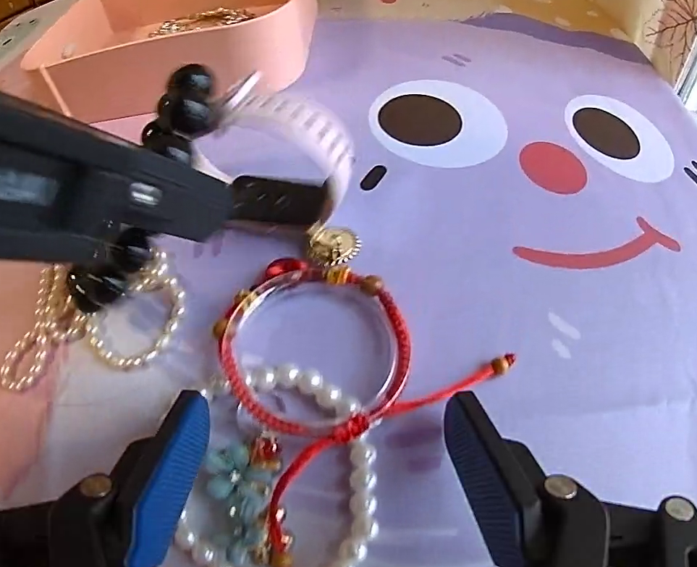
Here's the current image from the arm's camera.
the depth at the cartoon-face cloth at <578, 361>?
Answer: About 13.7 centimetres.
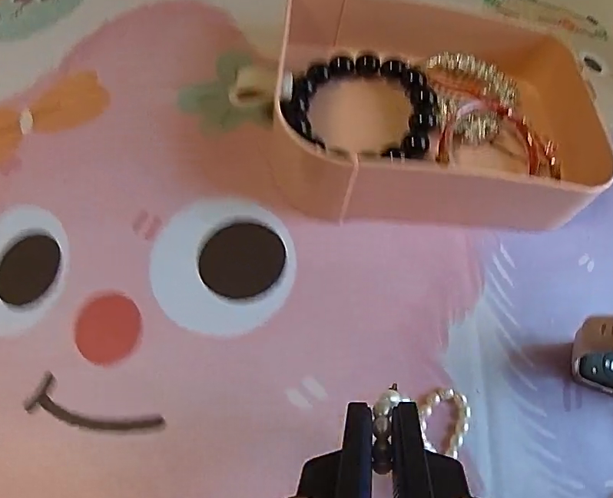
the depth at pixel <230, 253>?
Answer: About 22.2 centimetres.
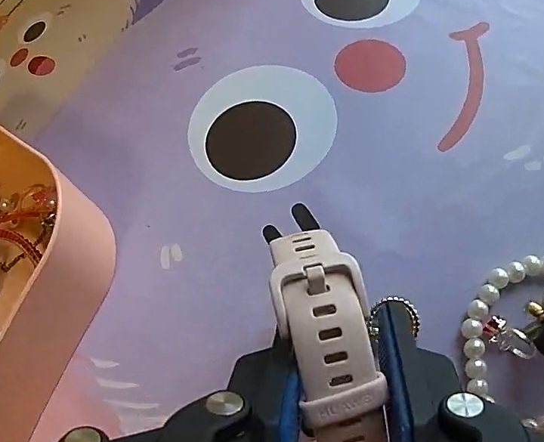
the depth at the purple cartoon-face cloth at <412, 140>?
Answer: About 19.1 centimetres.
